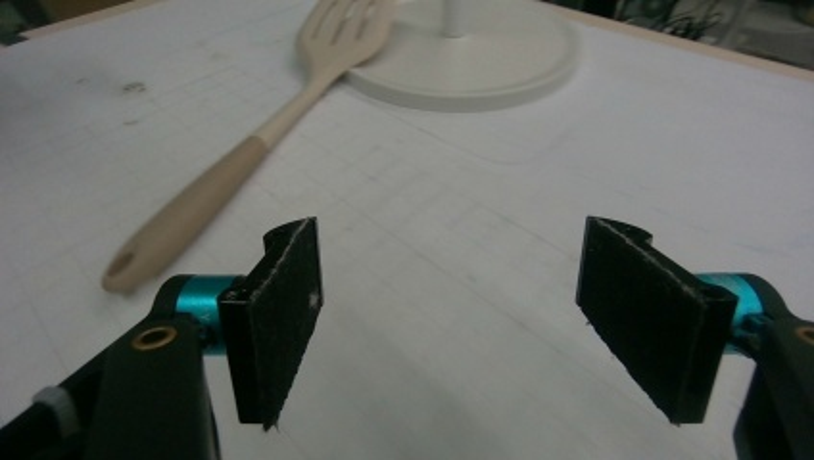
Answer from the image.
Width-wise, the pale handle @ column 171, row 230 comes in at 2 centimeters.
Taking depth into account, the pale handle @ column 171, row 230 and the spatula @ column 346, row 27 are 22 centimeters apart.
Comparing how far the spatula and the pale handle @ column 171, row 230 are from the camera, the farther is the spatula.
